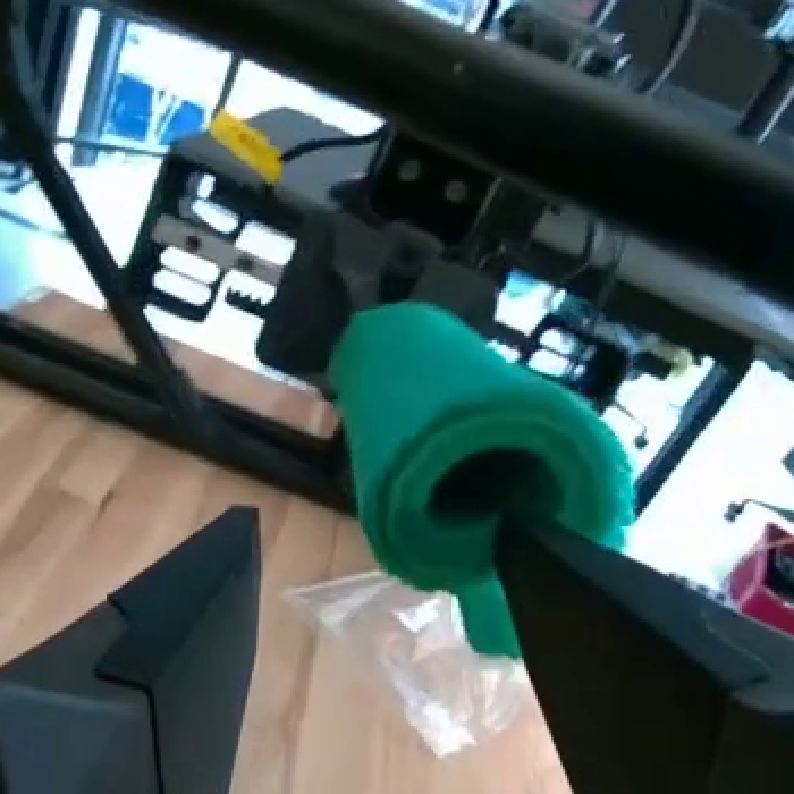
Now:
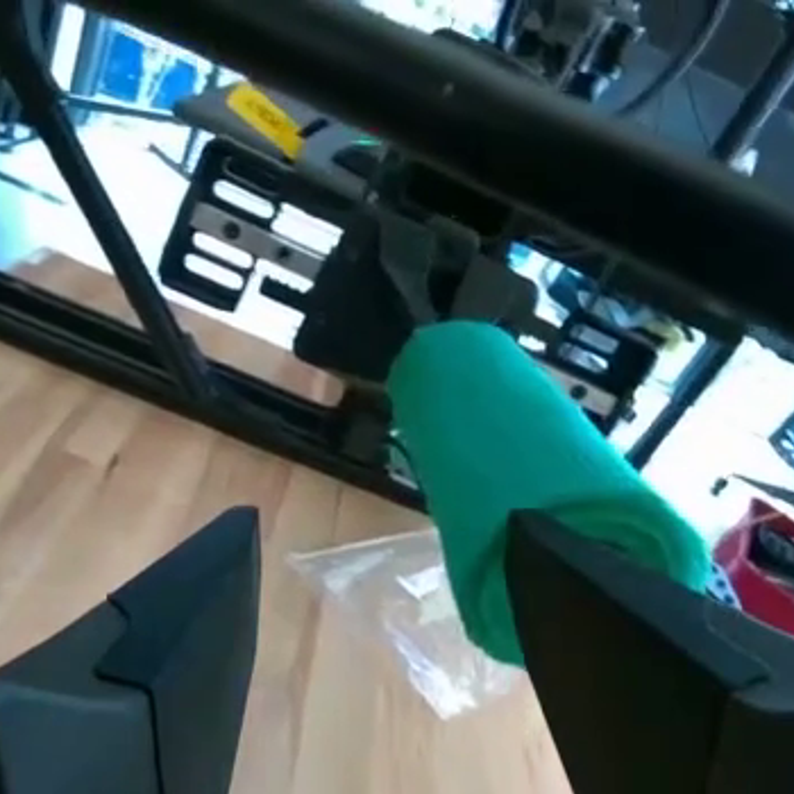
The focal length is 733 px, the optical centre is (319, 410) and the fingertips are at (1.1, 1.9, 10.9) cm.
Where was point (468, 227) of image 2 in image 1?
[431, 235]
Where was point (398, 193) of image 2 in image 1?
[361, 204]
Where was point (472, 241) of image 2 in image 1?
[434, 247]
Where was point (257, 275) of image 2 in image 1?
[223, 288]
